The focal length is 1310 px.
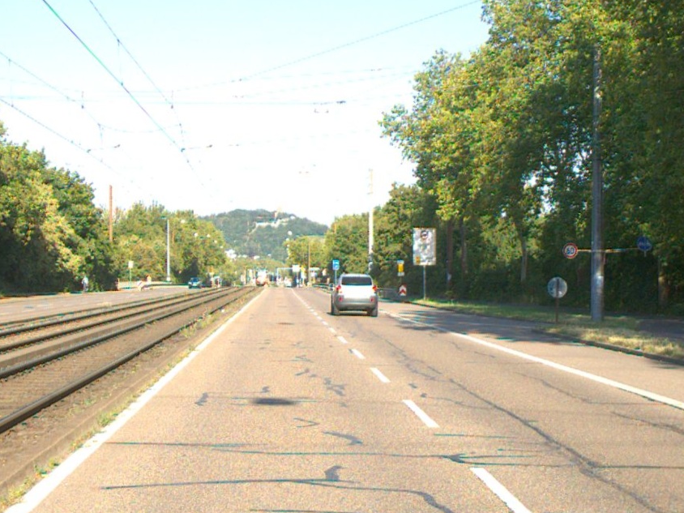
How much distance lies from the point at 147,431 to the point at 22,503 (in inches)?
163

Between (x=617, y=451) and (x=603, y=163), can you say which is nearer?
(x=617, y=451)

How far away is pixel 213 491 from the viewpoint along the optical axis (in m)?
9.27

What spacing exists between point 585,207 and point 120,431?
163ft

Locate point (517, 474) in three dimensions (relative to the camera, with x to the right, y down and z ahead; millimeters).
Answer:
(1397, 1656, 10451)

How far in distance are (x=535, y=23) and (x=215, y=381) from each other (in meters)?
57.3

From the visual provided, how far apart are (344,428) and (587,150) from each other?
53.0m

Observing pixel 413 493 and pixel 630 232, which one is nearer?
pixel 413 493

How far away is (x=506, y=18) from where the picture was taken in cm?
7188

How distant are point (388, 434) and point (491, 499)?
144 inches

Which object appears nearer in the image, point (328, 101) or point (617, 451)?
point (617, 451)

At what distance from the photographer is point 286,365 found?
22565 mm

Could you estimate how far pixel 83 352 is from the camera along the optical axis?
28.1m

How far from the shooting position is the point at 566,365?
936 inches

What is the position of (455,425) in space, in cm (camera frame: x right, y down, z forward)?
(120, 170, 1381)

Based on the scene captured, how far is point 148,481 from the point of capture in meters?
9.63

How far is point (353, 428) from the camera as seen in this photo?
13.4 m

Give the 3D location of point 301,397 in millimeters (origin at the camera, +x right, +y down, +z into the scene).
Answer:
(-518, 1713, 16619)

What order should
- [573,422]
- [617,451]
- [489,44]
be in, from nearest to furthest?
[617,451] → [573,422] → [489,44]

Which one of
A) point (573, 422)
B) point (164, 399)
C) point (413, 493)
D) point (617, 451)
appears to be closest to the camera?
point (413, 493)

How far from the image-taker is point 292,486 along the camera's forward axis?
9.55 metres

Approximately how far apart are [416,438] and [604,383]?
7749 millimetres

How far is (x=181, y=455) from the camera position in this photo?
11.0 meters
